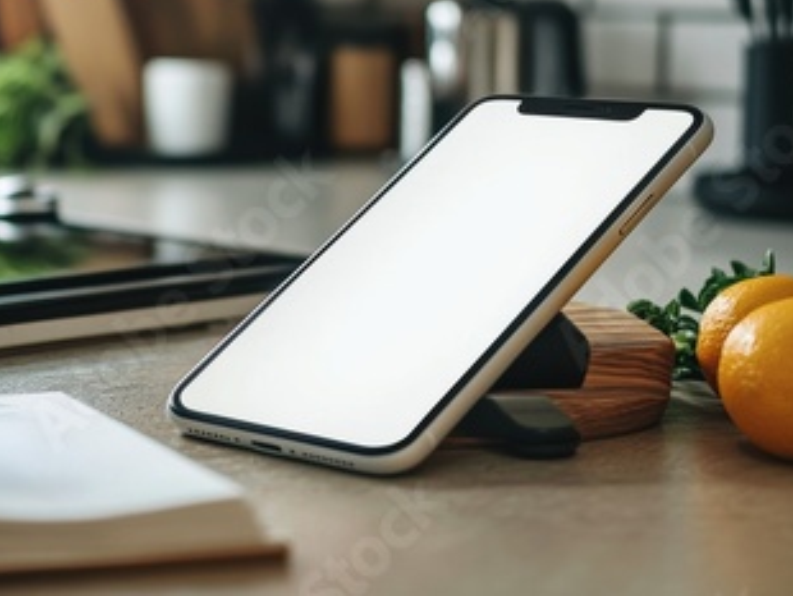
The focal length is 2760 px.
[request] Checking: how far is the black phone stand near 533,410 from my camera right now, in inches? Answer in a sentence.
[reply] The camera is separated from the black phone stand near 533,410 by 37.0 in.
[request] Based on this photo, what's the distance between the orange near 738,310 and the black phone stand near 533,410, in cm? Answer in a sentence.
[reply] Measured in 3D, the distance from the orange near 738,310 to the black phone stand near 533,410 is 10.2 cm.
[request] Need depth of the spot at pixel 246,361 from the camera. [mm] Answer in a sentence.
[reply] The camera is separated from the spot at pixel 246,361 by 967 mm.
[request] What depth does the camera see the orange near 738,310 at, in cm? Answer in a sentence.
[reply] The z-distance from the camera to the orange near 738,310 is 99.6 cm.
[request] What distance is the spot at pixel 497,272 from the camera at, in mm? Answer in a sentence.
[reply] From the lens, the spot at pixel 497,272 is about 947 mm away.
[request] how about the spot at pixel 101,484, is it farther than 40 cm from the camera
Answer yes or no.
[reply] Yes
